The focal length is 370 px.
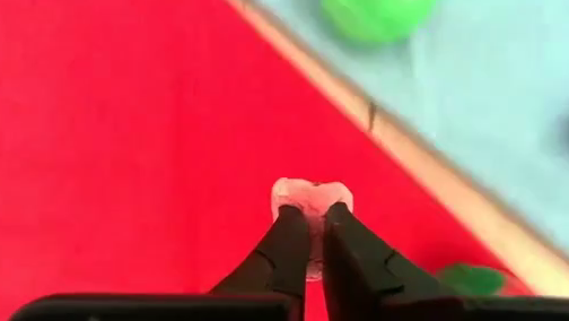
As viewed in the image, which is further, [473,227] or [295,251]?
[473,227]

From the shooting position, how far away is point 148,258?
0.539 feet

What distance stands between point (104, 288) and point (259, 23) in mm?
141

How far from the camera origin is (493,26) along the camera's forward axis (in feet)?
0.56

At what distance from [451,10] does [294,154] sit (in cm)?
10.0

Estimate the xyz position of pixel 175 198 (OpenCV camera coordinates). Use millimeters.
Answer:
(-50, 17, 165)

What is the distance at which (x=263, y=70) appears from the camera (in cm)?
16.8

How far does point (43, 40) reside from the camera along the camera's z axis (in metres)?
0.17

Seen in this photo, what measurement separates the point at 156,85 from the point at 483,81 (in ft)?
0.50

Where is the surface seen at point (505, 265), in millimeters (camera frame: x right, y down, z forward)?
(97, 46, 162)

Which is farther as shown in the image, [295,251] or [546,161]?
[546,161]

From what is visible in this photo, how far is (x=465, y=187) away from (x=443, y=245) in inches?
1.12

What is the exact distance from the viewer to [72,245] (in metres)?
0.17

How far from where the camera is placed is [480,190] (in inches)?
6.54

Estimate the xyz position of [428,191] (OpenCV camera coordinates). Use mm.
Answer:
(64, 14, 165)

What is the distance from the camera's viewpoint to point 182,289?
0.536 feet

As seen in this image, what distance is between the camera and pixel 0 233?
0.547 ft

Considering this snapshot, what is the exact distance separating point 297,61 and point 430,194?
85 mm

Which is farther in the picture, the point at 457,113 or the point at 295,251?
the point at 457,113

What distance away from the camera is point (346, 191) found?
110 mm

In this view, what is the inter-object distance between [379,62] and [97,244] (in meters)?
0.15
